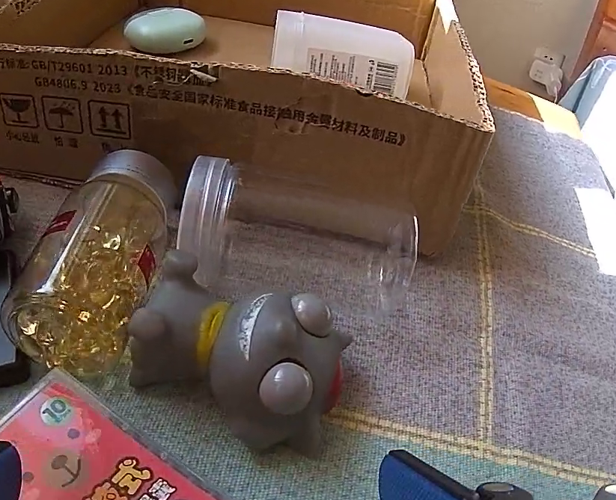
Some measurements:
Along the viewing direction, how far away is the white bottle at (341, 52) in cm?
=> 31.3
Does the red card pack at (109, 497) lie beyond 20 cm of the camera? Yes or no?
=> No
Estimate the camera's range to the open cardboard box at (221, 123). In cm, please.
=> 23.3
